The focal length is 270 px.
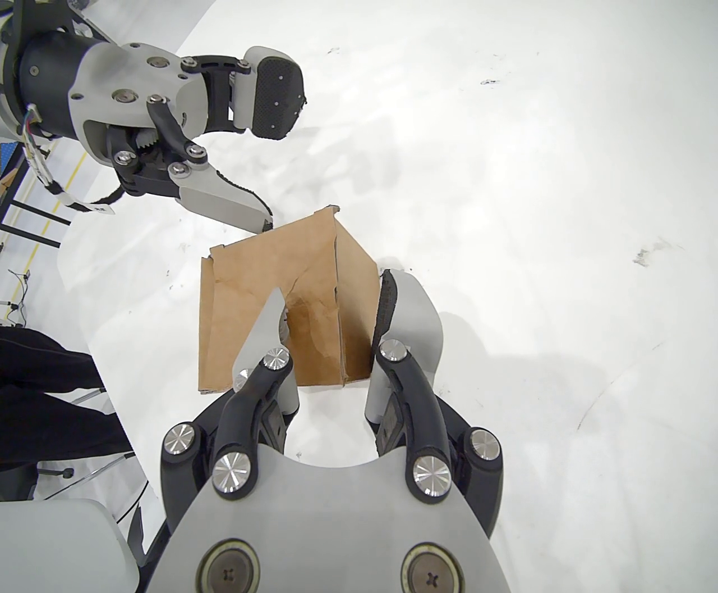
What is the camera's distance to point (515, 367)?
14.5 centimetres

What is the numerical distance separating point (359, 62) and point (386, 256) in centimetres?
20.8

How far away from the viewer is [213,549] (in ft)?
0.151

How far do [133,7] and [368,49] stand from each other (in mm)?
4363

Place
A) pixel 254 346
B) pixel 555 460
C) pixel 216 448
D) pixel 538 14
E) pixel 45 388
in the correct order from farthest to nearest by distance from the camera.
pixel 45 388 > pixel 538 14 > pixel 555 460 > pixel 254 346 > pixel 216 448

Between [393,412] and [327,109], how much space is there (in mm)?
277

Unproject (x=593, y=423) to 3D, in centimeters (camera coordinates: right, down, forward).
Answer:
(12.7, 6.8, 12.3)

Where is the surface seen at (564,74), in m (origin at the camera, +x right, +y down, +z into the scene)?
(0.157, -0.149, 0.168)

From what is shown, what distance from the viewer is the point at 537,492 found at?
127 millimetres

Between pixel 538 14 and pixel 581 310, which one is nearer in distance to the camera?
pixel 581 310

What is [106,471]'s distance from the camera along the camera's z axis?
116.7cm

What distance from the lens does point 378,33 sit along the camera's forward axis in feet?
0.830

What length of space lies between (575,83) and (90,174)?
3.424 meters

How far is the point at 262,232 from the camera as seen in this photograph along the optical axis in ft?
0.460

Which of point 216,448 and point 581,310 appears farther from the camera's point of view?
point 581,310

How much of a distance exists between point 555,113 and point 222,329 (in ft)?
0.814

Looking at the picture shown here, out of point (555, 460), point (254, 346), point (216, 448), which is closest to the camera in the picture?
point (216, 448)

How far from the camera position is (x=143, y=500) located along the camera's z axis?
67.2 cm

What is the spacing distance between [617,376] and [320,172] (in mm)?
249

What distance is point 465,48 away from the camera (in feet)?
0.681

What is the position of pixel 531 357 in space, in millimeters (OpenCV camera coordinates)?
(105, 39, 143)

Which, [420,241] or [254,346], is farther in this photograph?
[420,241]

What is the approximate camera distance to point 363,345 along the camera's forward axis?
4.71 inches
